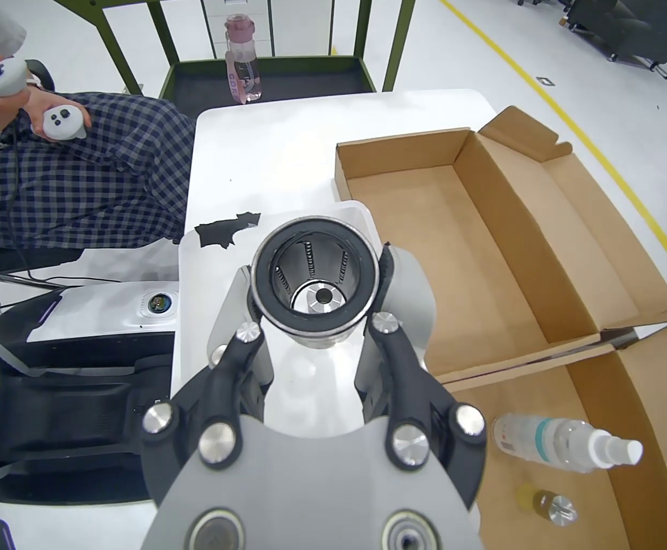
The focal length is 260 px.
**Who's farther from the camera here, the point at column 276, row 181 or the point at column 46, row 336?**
the point at column 46, row 336

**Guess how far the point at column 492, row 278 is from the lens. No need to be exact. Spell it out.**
thirty-four centimetres

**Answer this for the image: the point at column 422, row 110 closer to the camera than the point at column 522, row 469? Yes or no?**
no

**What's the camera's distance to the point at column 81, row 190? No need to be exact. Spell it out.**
forty-four centimetres

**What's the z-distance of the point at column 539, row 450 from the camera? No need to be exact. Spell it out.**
twenty centimetres

